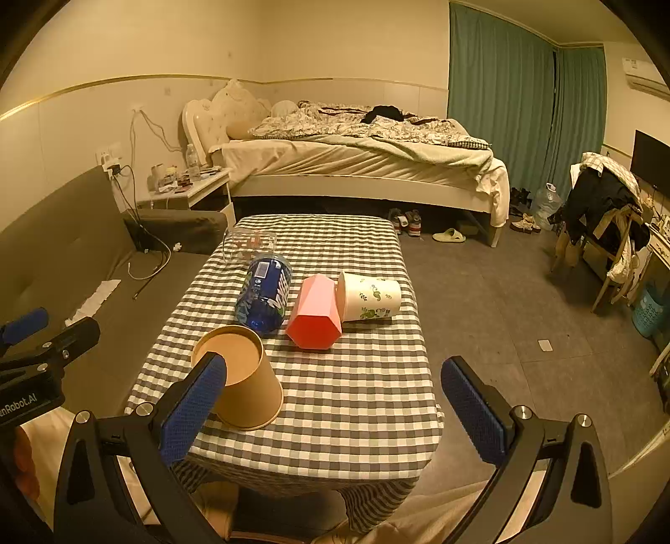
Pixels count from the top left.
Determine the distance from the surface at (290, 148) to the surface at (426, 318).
1.207m
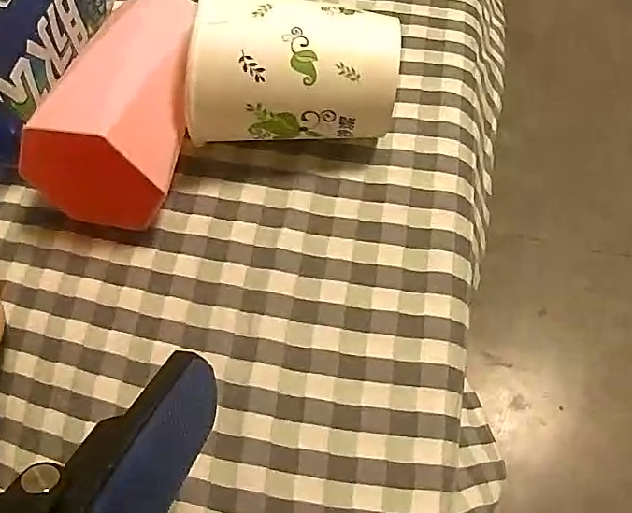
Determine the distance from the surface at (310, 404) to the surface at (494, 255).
0.647m
